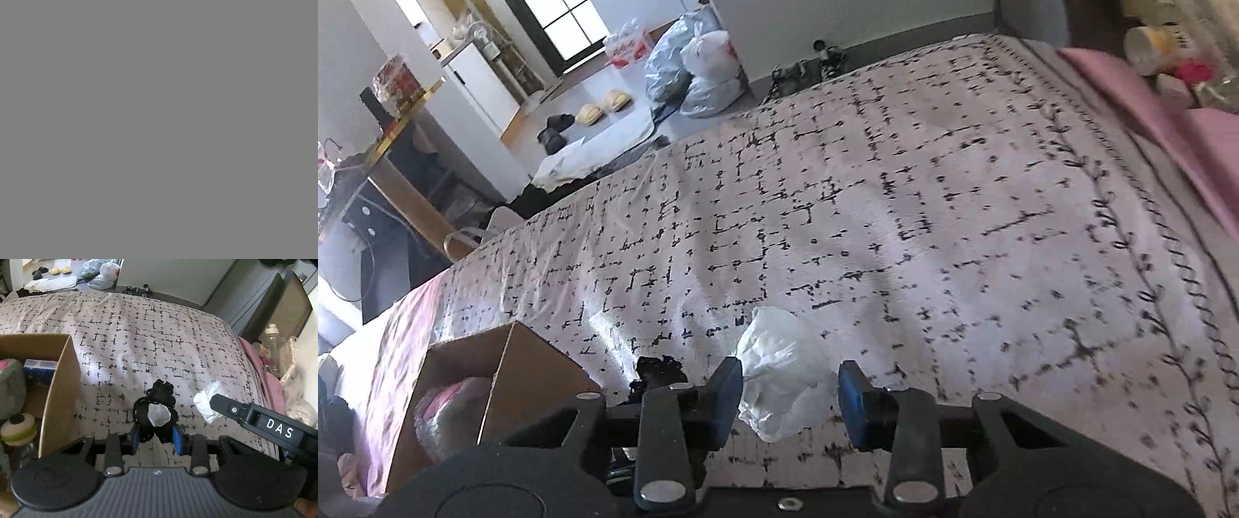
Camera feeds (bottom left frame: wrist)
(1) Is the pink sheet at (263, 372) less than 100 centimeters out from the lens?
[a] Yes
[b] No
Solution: a
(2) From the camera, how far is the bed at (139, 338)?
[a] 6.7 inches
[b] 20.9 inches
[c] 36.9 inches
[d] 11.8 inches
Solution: d
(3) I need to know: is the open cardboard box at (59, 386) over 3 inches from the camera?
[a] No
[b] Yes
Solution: b
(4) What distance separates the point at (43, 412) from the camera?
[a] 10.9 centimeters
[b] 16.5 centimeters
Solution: b
